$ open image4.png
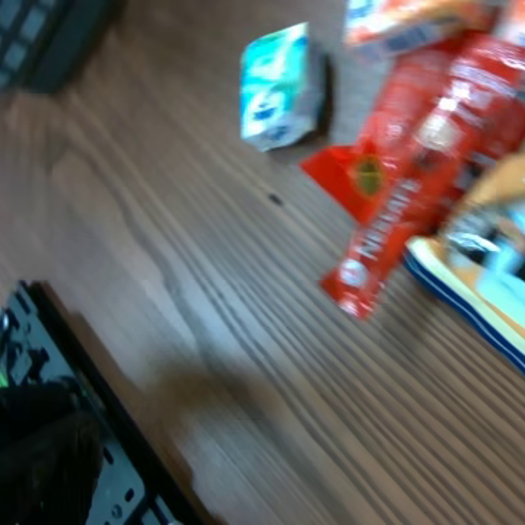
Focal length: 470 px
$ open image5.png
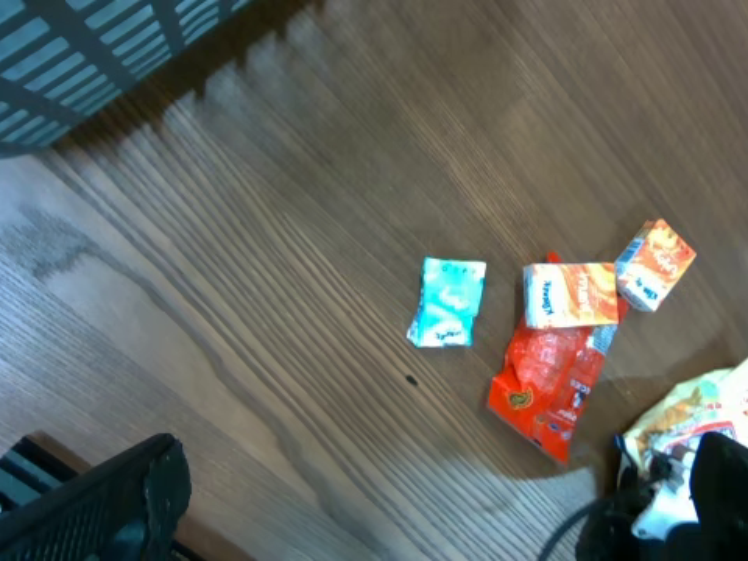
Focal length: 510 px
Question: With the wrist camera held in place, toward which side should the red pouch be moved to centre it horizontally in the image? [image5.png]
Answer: left

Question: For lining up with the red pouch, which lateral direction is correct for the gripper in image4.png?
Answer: right

